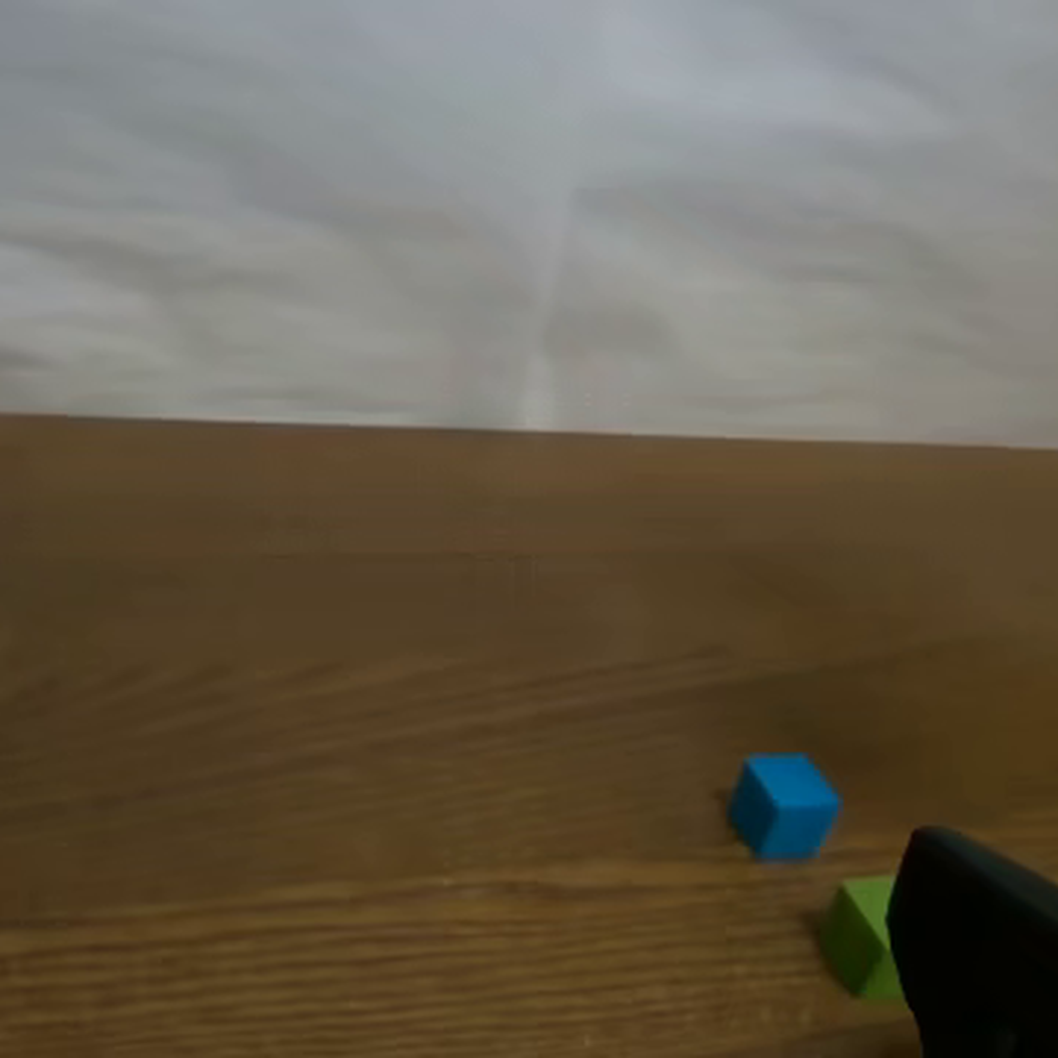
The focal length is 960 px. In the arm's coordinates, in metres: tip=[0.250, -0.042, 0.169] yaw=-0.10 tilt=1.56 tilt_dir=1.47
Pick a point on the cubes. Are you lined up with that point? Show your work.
Cubes: pixel (783, 800)
Where the gripper would land if lowered vertically: below the image
Offset right in the image ≈ 0.142 m
Offset up in the image ≈ 0.205 m
Image right, in the arm's axes = (cos(yaw), sin(yaw)) = (cos(-0.10), sin(-0.10)) = (0.995, -0.100)
Image up, in the arm's axes = (-sin(yaw), cos(yaw)) = (0.100, 0.995)
Move = offset right * image right + offset up * image up = 0.142 * (0.995, -0.100) + 0.205 * (0.100, 0.995) = (0.162, 0.190) m
Goal = tip + move = (0.250, -0.042) + (0.162, 0.190) = (0.412, 0.148) m
Distance to move = sqrt(0.162^2 + 0.190^2) = 0.250 m
Lined up (within 0.02 m)? 0.250 >= 0.02, so no
